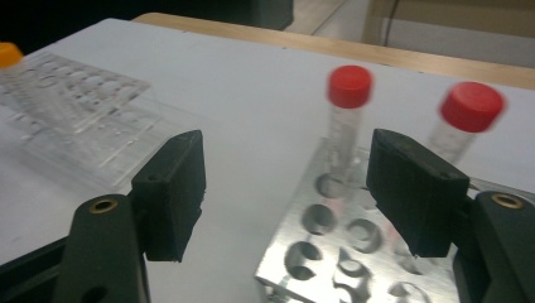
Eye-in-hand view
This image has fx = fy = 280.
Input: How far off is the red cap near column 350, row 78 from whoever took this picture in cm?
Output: 12.6 centimeters
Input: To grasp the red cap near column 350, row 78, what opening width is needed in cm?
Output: 1.8 centimeters
